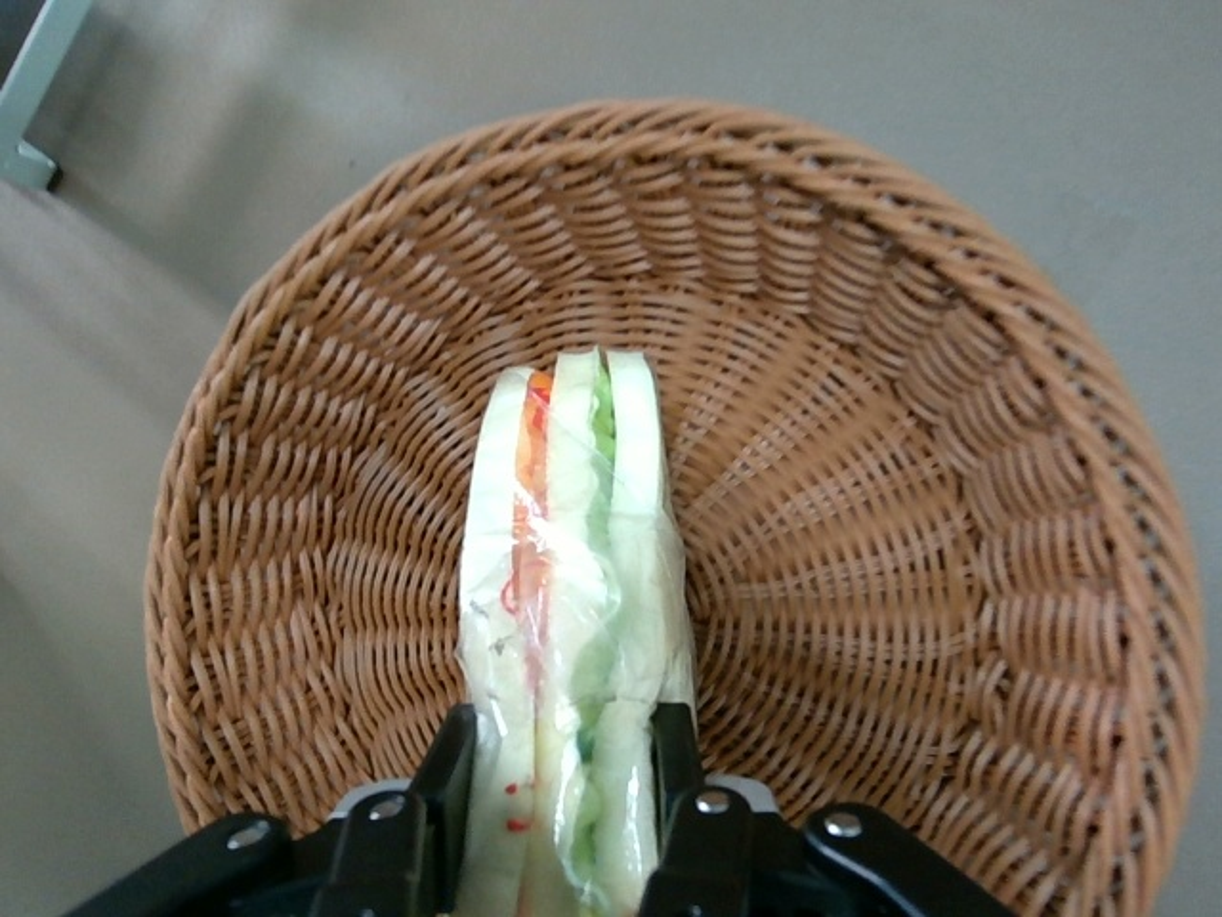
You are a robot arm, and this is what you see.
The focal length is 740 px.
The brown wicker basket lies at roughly 226 millimetres from the camera.
